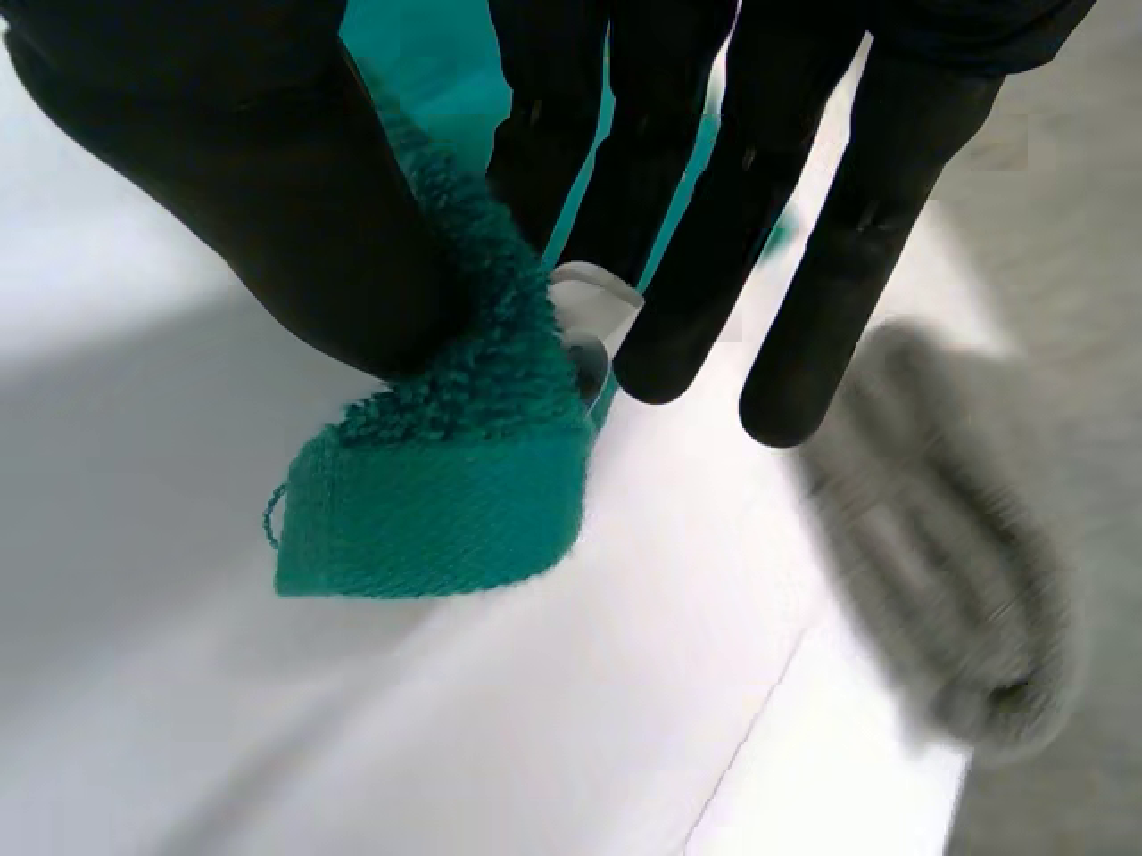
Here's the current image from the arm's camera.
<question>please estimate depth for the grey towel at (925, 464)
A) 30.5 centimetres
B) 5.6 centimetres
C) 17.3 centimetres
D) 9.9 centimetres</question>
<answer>A</answer>
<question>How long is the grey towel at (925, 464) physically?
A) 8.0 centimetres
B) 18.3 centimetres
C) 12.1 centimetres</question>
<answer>B</answer>
